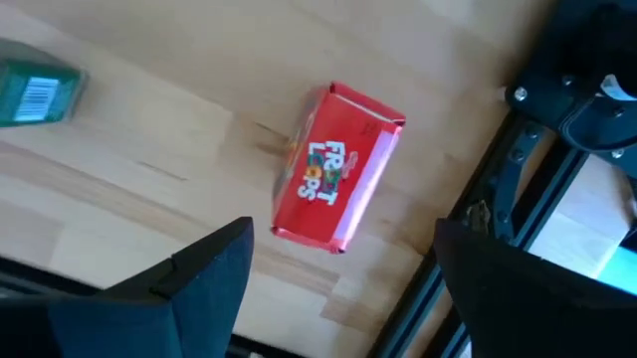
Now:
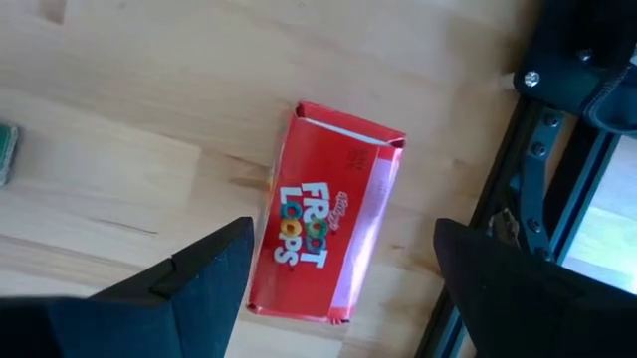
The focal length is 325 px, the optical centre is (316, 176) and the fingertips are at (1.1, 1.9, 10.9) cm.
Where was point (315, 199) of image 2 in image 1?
[334, 153]
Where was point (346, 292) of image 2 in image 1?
[345, 229]
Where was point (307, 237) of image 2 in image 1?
[324, 180]
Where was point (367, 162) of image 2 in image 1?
[375, 132]
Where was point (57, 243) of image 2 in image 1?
[101, 176]
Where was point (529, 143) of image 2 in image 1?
[510, 149]
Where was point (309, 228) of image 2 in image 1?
[326, 174]
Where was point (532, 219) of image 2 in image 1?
[503, 211]
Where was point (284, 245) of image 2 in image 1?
[306, 184]
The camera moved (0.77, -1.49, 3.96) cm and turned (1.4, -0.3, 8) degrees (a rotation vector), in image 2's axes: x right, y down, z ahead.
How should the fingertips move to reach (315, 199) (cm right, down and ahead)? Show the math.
Same point in image 1: (334, 153)
Lens distortion: small
Corrected for the turn = (334, 153) rotated by (-1.4, 0.3, -8) degrees = (333, 159)
Parallax in y = 159 - 199 = -40 px
Pixels from centre = 159 - 176 = -17 px
Depth = (focal length * move down - pixels from centre * move ahead) / parallax = (325 * (-1.49) - (-17) * 3.96) / (-40) = (-484.25 - (-67.32)) / (-40) = -416.93 / (-40) = 10.4 cm
Right of the camera = (x - centre x) * depth / focal length = (315 - 316) * 10.4 / 325 = 0.0 cm
Down from the camera = (y - centre y) * depth / focal length = (199 - 176) * 10.4 / 325 = 0.7 cm
From the fingertips = (right, down, depth) - fingertips = (0.0, 0.7, 10.4) - (1.1, 1.9, 10.9) = (-1.1, -1.2, -0.5) cm
If I closed now, would that point be between the fingertips? maybe
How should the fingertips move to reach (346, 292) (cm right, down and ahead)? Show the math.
Same point in image 1: (345, 229)
Lens distortion: small
Corrected for the turn = (345, 229) rotated by (-1.4, 0.3, -8) degrees = (355, 232)
Parallax in y = 232 - 292 = -60 px
Pixels from centre = 232 - 176 = 56 px
Depth = (focal length * move down - pixels from centre * move ahead) / parallax = (325 * (-1.49) - 56 * 3.96) / (-60) = (-484.25 - 221.76) / (-60) = -706.01 / (-60) = 11.8 cm
Right of the camera = (x - centre x) * depth / focal length = (346 - 316) * 11.8 / 325 = 1.1 cm
Down from the camera = (y - centre y) * depth / focal length = (292 - 176) * 11.8 / 325 = 4.2 cm
From the fingertips = (right, down, depth) - fingertips = (1.1, 4.2, 11.8) - (1.1, 1.9, 10.9) = (0.0, 2.3, 0.9) cm
If I closed now, would that point be between the fingertips? no
